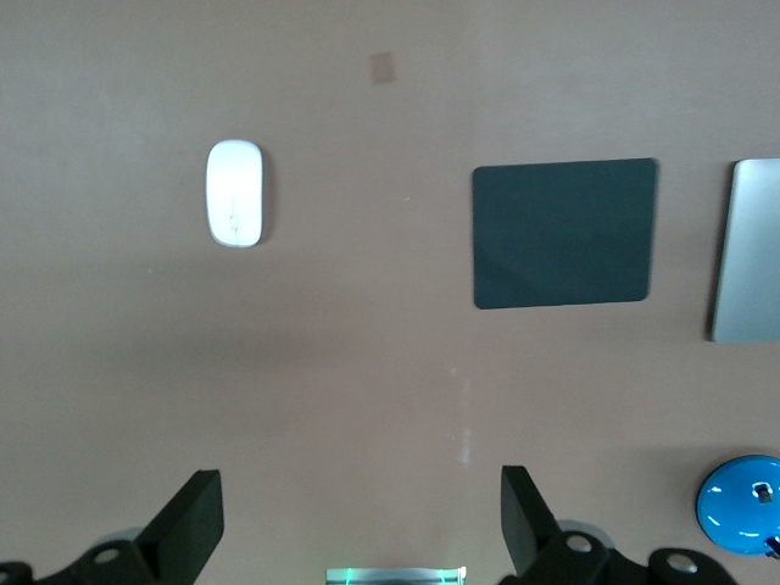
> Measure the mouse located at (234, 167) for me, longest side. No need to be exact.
114 mm
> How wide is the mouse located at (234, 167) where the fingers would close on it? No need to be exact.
61 mm
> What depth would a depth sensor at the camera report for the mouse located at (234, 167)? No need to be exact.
502 mm
